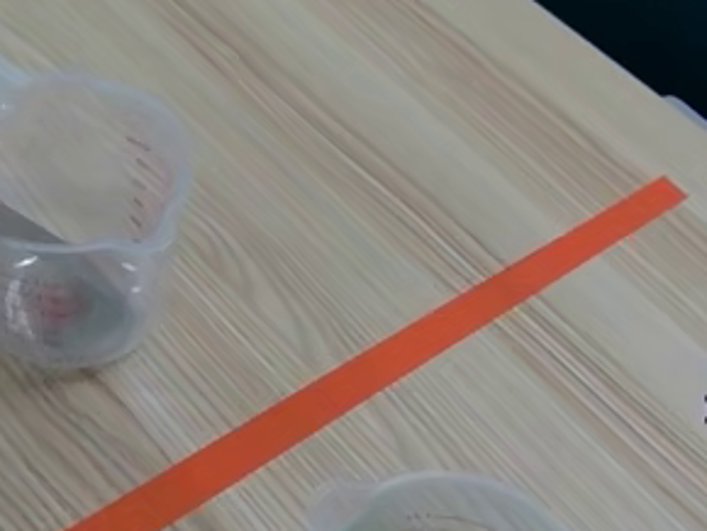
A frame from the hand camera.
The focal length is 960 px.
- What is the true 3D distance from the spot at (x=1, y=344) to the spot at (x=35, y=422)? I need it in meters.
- 0.036 m
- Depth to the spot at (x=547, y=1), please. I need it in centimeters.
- 71.5 cm
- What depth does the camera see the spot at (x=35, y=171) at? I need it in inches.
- 17.9 in
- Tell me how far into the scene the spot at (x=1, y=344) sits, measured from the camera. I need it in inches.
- 15.0 in
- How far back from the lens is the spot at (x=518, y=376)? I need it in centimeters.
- 42.7 cm
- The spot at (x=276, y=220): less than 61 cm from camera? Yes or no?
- Yes
